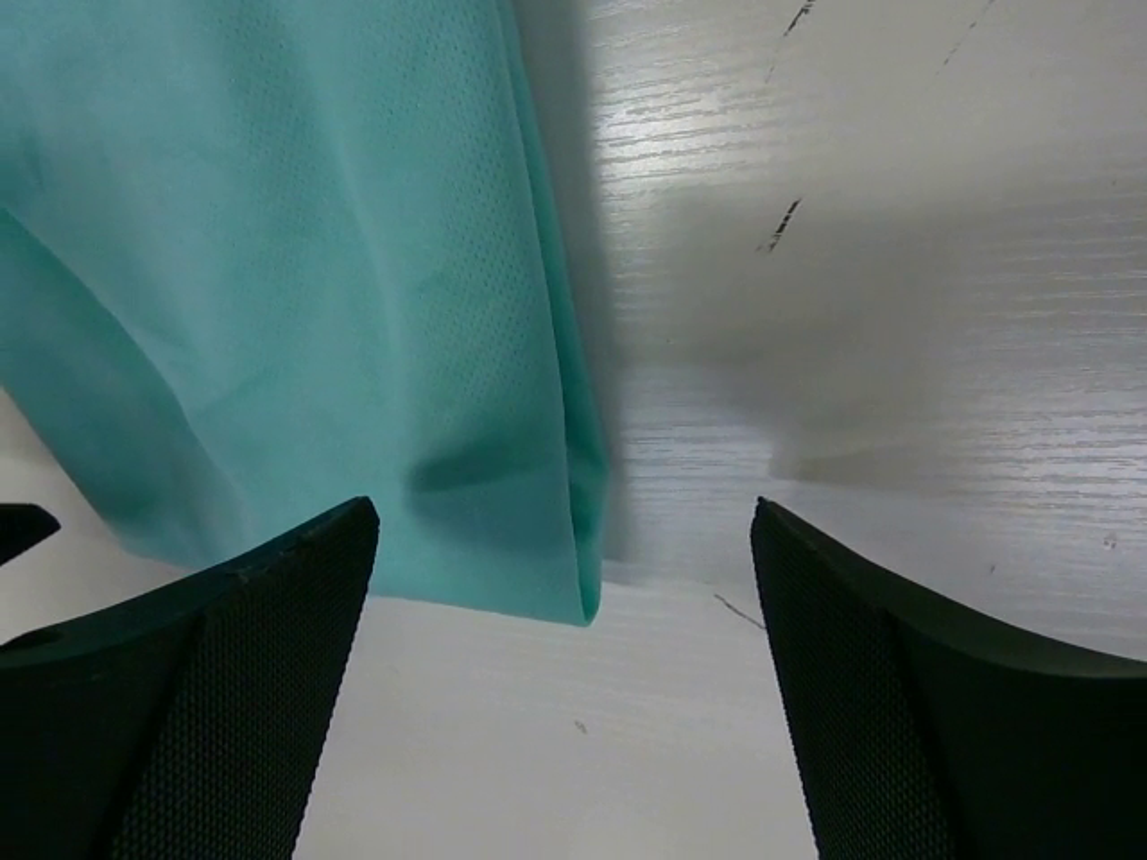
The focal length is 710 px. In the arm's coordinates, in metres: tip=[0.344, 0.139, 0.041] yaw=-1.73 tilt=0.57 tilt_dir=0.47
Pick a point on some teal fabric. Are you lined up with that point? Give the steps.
Teal fabric: pixel (284, 291)
Spot straight below the gripper: (595, 474)
Gap right in the picture ≈ -0.074 m
Gap up in the picture ≈ 0.041 m
Picture right, in the arm's axes = (cos(yaw), sin(yaw)) = (cos(-1.73), sin(-1.73)) = (-0.159, -0.987)
Picture up, in the arm's axes = (-sin(yaw), cos(yaw)) = (0.987, -0.159)
Move = gap right · picture right + gap up · picture up = -0.074 · (-0.159, -0.987) + 0.041 · (0.987, -0.159) = (0.052, 0.067) m
Target = tip + move = (0.344, 0.139) + (0.052, 0.067) = (0.396, 0.206) m
Length of the move = √(0.052² + 0.067²) = 0.085 m
Lined up (within 0.02 m)? 0.085 ≥ 0.02, so no
